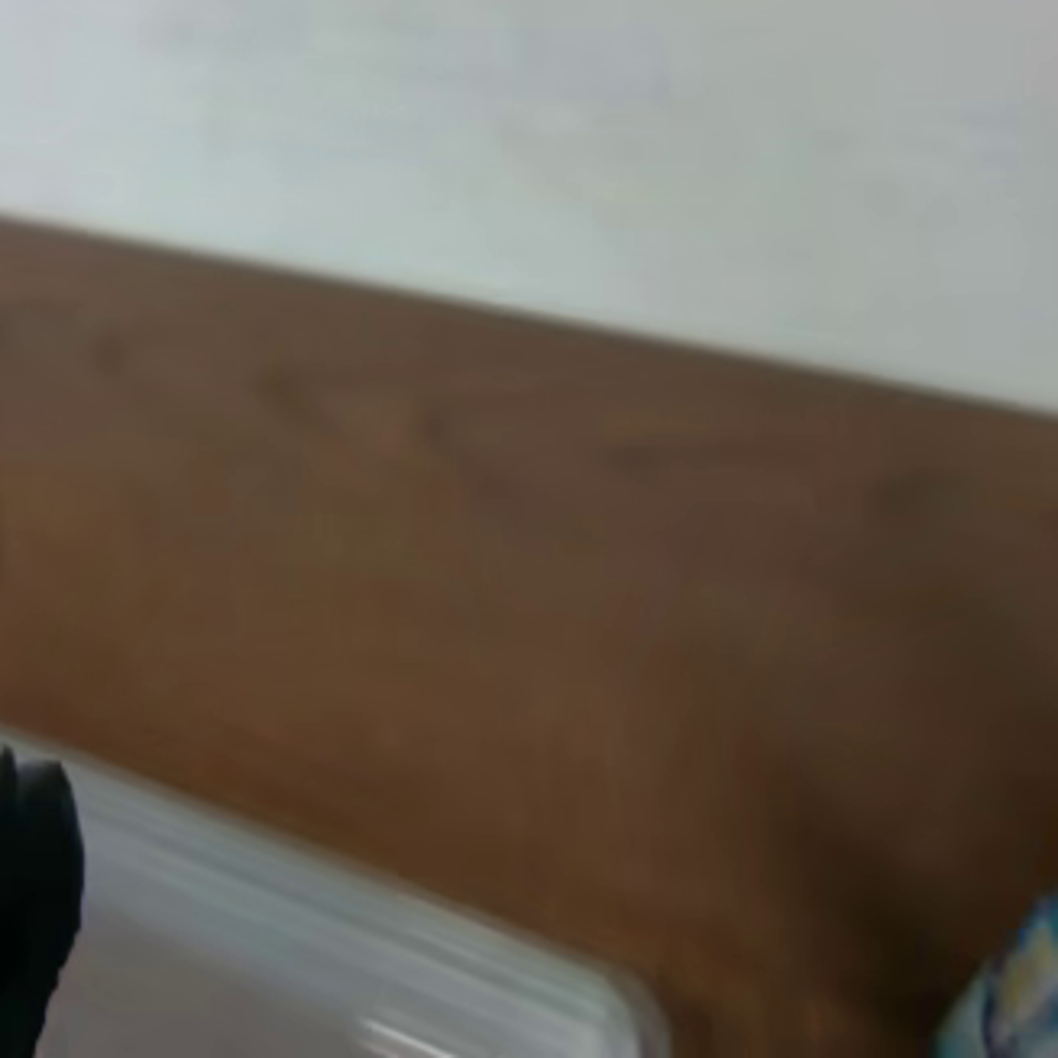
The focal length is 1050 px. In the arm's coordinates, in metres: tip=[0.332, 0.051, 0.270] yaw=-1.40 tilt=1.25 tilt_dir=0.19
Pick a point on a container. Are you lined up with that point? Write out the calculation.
Container: pixel (257, 949)
Where the gripper would land, going straight down: below the image
Error right in the image ≈ -0.127 m
Error up in the image ≈ 0.102 m
Image right, in the arm's axes = (cos(yaw), sin(yaw)) = (cos(-1.40), sin(-1.40)) = (0.170, -0.985)
Image up, in the arm's axes = (-sin(yaw), cos(yaw)) = (0.985, 0.170)
Move = error right × image right + error up × image up = -0.127 × (0.170, -0.985) + 0.102 × (0.985, 0.170) = (0.079, 0.142) m
New position = tip + move = (0.332, 0.051) + (0.079, 0.142) = (0.411, 0.193) m
Length of the move = √(0.079² + 0.142²) = 0.162 m
Lined up (within 0.02 m)? 0.162 ≥ 0.02, so no
